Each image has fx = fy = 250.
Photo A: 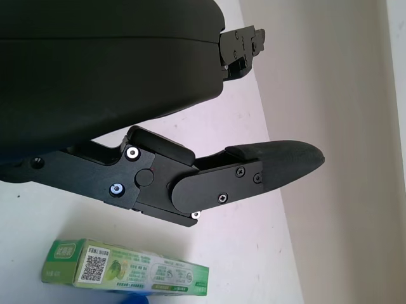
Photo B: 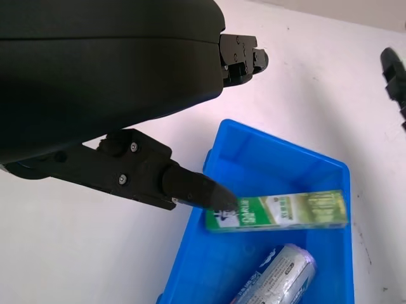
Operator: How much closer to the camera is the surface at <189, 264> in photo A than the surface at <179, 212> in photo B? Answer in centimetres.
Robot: 7.1
